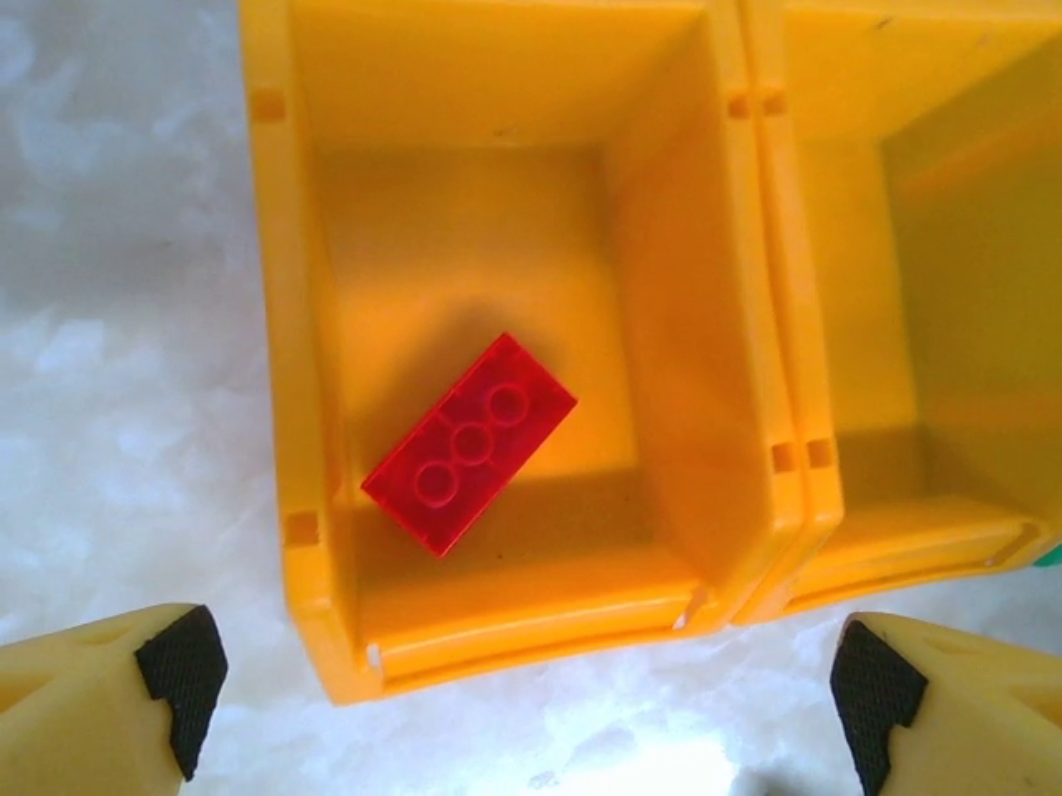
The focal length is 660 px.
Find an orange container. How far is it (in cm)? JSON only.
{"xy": [482, 169], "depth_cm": 22.5}
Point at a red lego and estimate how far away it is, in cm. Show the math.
Pixel: (473, 440)
Edges: (400, 521), (543, 368)
Size in pixels = √((543 - 400)² + (521 - 368)²) = 209 px
Actual size ≈ 6.3 cm
Distance from the camera = focal length × actual size / size in pixels = 660 × 6.3 / 209 = 19.9 cm
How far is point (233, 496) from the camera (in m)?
0.204
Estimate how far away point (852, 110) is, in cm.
22.3
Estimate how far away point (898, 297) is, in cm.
25.9
